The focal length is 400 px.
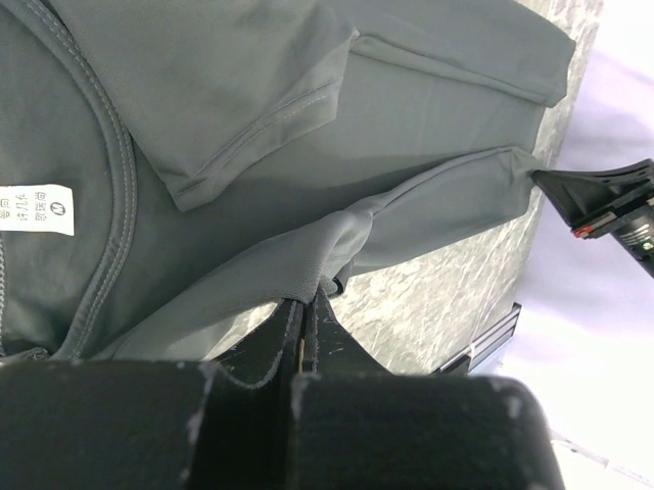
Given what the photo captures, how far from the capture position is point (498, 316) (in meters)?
0.713

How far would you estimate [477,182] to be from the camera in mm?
462

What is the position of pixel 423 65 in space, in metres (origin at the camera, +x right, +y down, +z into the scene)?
(0.082, -0.151, 0.331)

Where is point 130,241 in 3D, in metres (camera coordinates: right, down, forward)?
(-0.109, -0.003, 0.221)

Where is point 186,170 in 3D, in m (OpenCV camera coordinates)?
(-0.077, -0.043, 0.222)

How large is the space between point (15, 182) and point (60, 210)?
21 mm

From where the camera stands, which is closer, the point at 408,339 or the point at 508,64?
the point at 508,64

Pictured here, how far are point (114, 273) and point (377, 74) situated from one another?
0.748 feet

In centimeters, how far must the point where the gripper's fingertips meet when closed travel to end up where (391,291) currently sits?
29.2

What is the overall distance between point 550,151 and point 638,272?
9.23 inches

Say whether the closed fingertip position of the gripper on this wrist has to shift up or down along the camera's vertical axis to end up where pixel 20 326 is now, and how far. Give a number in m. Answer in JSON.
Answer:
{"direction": "down", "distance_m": 0.022}

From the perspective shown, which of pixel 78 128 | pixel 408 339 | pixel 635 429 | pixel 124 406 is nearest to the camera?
pixel 124 406

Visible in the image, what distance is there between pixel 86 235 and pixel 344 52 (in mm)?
181

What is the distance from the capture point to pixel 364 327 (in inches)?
16.54

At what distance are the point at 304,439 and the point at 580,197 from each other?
0.550 metres

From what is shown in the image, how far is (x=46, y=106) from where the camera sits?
0.175 metres

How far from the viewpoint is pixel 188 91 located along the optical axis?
21.3cm

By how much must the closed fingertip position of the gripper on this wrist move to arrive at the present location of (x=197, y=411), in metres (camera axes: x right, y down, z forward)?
(-0.005, -0.003, -0.115)

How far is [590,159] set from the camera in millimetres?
615

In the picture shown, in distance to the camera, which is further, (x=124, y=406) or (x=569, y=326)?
(x=569, y=326)

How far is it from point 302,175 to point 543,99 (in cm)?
35.7

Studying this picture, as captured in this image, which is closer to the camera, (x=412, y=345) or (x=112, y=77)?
(x=112, y=77)

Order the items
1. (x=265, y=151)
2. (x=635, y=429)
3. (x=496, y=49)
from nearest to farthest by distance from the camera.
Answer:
(x=265, y=151) → (x=496, y=49) → (x=635, y=429)

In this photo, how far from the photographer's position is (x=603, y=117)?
588 millimetres

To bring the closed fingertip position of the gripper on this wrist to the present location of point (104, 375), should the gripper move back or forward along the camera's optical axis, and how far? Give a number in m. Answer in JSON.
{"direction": "back", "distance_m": 0.116}

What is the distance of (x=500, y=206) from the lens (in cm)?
52.4

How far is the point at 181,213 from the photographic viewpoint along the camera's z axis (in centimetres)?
23.7
